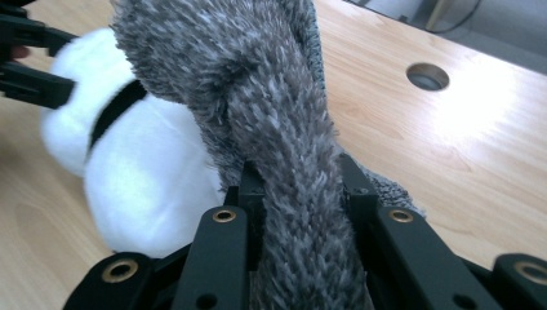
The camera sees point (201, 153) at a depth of 158 mm.
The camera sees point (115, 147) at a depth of 157 mm.
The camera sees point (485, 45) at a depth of 1305 mm.
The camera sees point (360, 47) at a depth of 366 mm.
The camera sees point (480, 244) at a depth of 229 mm.
